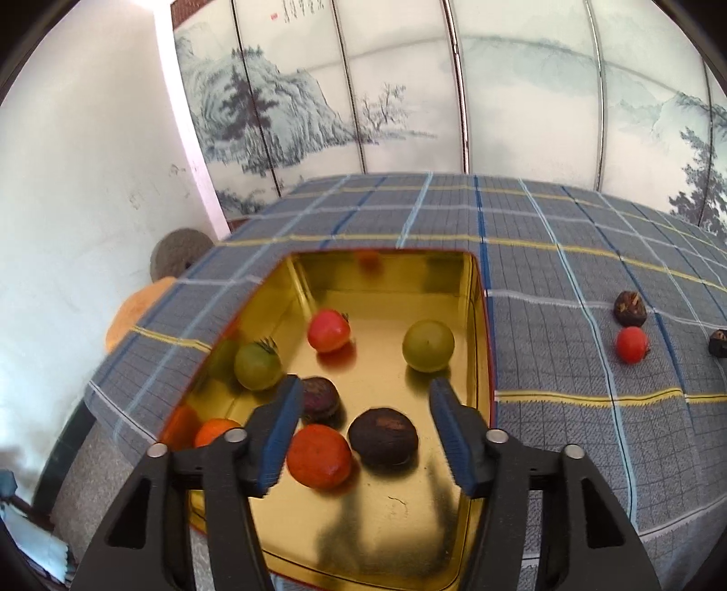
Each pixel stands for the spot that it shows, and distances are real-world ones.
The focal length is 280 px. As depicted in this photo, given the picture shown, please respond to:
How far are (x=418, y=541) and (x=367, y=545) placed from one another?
0.03 metres

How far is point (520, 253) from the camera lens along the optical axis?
28.7cm

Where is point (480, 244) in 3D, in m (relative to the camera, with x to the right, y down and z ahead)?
(0.141, -0.077, 0.313)

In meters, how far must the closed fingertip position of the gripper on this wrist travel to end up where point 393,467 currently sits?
0.06

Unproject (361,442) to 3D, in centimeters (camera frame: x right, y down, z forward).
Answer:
(-0.2, 7.1, 13.6)

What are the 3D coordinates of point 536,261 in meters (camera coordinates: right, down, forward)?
(0.196, -0.052, 0.272)

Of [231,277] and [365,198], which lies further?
[365,198]

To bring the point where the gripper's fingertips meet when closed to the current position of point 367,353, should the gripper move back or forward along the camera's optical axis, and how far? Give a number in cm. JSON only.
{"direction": "forward", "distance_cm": 8.7}

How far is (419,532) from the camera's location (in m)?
0.11

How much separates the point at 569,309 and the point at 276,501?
11.05 inches

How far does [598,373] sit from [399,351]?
0.545 feet

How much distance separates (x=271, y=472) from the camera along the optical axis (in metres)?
0.07

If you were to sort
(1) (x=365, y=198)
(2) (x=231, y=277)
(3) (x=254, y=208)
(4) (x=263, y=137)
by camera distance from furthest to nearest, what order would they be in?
1. (3) (x=254, y=208)
2. (4) (x=263, y=137)
3. (1) (x=365, y=198)
4. (2) (x=231, y=277)

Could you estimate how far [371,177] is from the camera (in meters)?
0.61

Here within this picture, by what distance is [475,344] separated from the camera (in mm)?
193

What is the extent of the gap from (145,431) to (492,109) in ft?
3.45

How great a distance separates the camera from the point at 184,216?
1366 millimetres

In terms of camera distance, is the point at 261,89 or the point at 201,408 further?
the point at 261,89

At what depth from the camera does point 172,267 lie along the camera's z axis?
4.153ft

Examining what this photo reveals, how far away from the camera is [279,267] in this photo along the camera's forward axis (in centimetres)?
24.4

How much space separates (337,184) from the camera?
23.93 inches

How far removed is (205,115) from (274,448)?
172.3 centimetres

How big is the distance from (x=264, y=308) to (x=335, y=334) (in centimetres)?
7.0

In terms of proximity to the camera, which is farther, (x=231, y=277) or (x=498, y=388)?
(x=231, y=277)

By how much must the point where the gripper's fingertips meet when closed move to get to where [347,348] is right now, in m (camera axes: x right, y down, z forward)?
(-0.013, -0.002, 0.095)

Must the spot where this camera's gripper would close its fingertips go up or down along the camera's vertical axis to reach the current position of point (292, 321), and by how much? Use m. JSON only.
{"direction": "up", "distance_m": 0.022}

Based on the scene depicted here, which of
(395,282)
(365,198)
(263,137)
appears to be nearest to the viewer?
(395,282)
